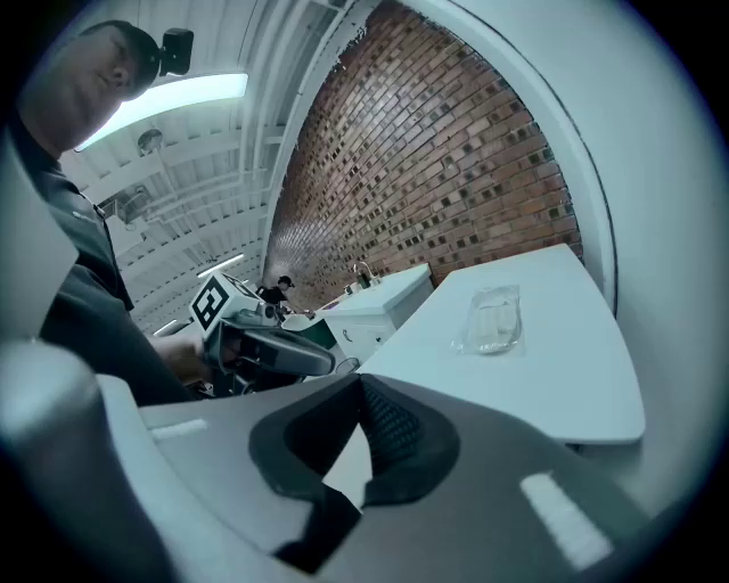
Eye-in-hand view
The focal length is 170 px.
(1) Of the point at (x=267, y=253) and the point at (x=313, y=200), which sits deeper in the scene?
A: the point at (x=267, y=253)
B: the point at (x=313, y=200)
Solution: A: the point at (x=267, y=253)
(2) From the viewpoint of this shot, is the point at (x=427, y=203) under 2 m away?
A: Yes
B: No
Solution: A: Yes
(3) Tell me the distance between the camera and the point at (x=475, y=213).
A: 0.74 m
B: 1.63 m
C: 0.34 m
Solution: A: 0.74 m
(4) Ranking the point at (x=338, y=317) and the point at (x=284, y=416) by distance from the camera, which comes out farther?
A: the point at (x=284, y=416)
B: the point at (x=338, y=317)
Solution: B: the point at (x=338, y=317)
(5) What distance is there between the point at (x=427, y=203) and the point at (x=284, y=416)?
A: 1.09 m
B: 1.57 m
C: 2.28 m
D: 0.75 m
Solution: A: 1.09 m
